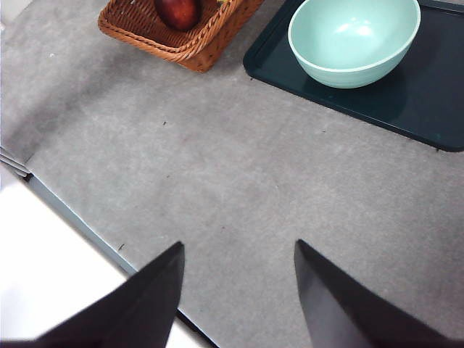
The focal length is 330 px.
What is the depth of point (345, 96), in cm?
34.7
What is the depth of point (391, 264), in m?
0.271
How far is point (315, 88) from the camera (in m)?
0.363
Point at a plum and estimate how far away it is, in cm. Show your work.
Pixel: (178, 11)
Edge pixels: (159, 15), (201, 15)
Size in the image = 201 - 159 = 42 px
Physical size: about 5.5 cm
Distance from the camera = focal length * physical size / size in the image = 330 * 5.5 / 42 = 43.2 cm
